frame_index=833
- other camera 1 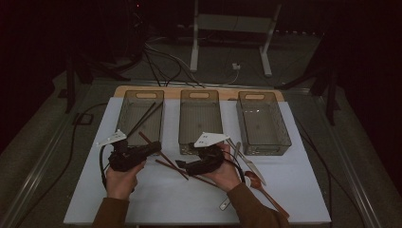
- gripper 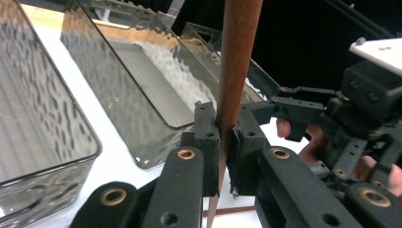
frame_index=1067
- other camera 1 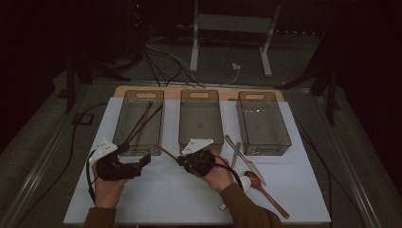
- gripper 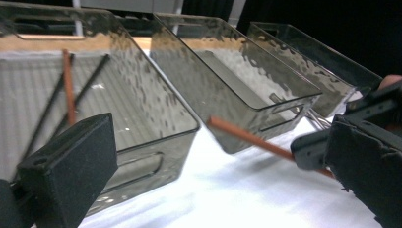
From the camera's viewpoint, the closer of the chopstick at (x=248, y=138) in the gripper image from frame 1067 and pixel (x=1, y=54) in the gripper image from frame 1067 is the chopstick at (x=248, y=138) in the gripper image from frame 1067.
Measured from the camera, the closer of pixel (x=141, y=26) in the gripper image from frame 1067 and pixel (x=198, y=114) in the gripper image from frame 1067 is pixel (x=198, y=114) in the gripper image from frame 1067.
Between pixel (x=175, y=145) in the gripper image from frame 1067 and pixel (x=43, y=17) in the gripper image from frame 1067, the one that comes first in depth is pixel (x=175, y=145) in the gripper image from frame 1067.
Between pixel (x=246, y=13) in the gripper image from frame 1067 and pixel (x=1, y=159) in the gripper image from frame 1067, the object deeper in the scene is pixel (x=246, y=13) in the gripper image from frame 1067.
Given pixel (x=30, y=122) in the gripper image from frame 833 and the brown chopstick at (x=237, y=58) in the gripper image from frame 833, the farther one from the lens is pixel (x=30, y=122) in the gripper image from frame 833.
